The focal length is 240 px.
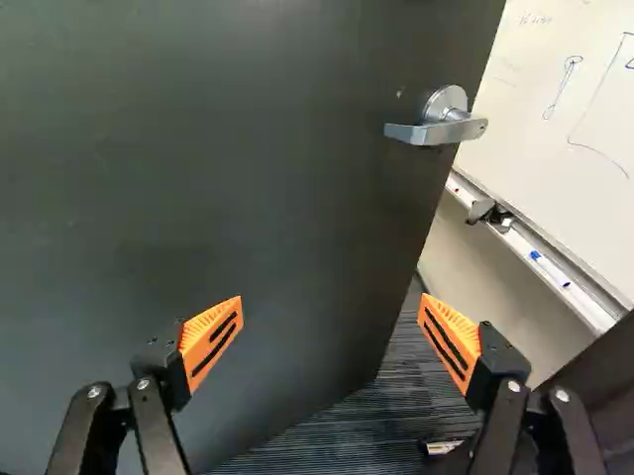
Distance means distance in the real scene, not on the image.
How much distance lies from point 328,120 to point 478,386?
298 millimetres

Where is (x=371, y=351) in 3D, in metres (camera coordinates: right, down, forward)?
(0.156, 0.352, 0.799)

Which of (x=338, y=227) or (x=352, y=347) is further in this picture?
(x=352, y=347)

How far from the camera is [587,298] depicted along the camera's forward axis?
523 mm

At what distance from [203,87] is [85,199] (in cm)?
16.6

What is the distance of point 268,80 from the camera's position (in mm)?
246

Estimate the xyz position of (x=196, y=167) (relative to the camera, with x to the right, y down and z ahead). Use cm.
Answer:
(-14.4, -8.9, 26.3)

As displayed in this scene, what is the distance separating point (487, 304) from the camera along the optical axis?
0.99 metres

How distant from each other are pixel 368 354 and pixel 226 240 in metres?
0.66

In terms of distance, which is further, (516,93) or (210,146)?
(516,93)

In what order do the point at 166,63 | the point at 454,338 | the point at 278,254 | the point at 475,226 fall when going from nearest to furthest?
1. the point at 454,338
2. the point at 166,63
3. the point at 278,254
4. the point at 475,226

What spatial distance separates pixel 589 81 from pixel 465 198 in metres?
0.43

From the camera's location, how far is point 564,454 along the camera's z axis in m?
0.08

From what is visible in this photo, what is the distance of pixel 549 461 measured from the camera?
0.09 meters

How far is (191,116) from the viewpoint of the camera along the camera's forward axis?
236 millimetres

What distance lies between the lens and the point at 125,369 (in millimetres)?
385

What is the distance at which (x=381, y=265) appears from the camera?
53.0 centimetres

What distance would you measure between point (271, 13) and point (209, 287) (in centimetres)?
34.1

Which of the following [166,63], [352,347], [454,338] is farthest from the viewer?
[352,347]

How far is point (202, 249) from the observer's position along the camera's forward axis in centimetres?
32.3

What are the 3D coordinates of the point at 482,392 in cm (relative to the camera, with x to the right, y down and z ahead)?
(7.4, 6.9, 11.1)

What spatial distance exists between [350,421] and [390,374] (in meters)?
0.26

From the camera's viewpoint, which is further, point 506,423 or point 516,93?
point 516,93
